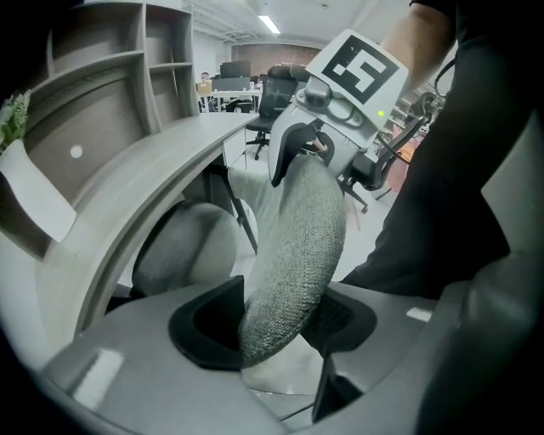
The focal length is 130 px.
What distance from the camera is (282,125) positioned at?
0.146m

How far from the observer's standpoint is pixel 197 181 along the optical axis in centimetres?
60.1

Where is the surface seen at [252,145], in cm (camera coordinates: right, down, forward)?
(-29.6, -109.4, 182.9)

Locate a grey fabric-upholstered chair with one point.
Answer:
(297, 247)

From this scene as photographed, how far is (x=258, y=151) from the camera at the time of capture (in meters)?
1.579

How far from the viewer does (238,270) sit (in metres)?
0.812

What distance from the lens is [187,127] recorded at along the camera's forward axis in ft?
1.343

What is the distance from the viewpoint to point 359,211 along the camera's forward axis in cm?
120.9

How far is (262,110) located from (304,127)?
1.940 metres

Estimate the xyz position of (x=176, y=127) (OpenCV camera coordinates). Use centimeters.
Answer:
(-40.7, -38.0, 40.9)

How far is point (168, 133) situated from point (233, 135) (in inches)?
10.38

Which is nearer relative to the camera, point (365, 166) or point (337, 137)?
point (337, 137)

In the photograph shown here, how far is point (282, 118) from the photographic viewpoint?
0.470 ft

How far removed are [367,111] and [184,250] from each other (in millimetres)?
553

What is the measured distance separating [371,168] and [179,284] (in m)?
1.282

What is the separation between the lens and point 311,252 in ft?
0.241

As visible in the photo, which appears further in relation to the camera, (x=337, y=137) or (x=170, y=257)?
(x=170, y=257)

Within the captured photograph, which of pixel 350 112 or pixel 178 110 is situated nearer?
pixel 350 112
